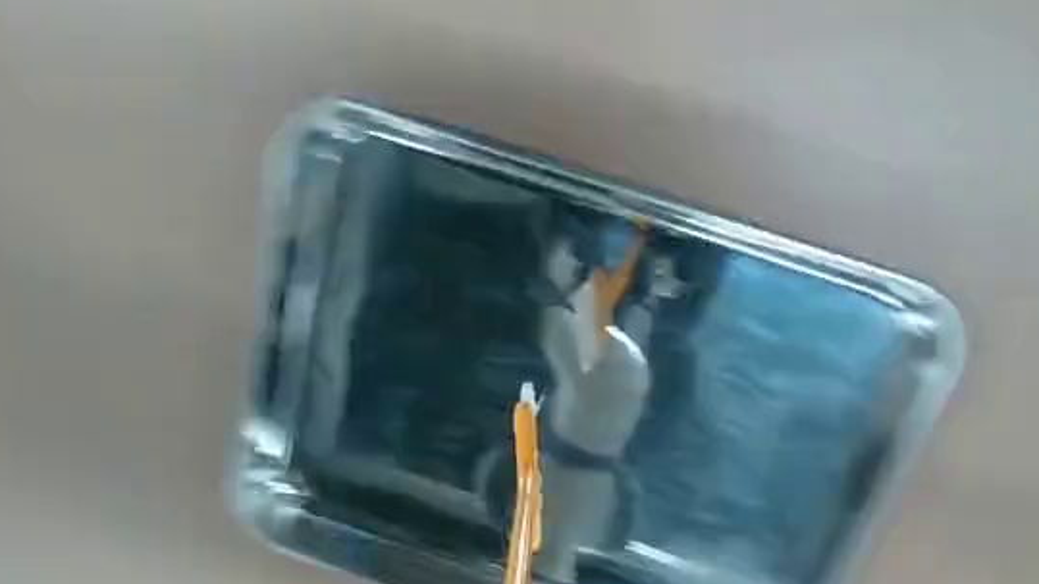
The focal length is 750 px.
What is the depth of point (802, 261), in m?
0.287
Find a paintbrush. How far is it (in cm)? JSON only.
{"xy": [519, 525], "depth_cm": 17.0}
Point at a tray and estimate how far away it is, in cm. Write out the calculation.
Location: (392, 351)
Endpoints: (261, 310), (871, 508)
Size in pixels = sqrt((871 - 261)^2 + (508 - 310)^2) = 641 px
True size: about 28.3 cm
Depth = focal length * true size / size in pixels = 750 * 28.3 / 641 = 33.1 cm
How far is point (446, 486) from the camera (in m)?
0.352
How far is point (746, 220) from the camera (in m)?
0.292
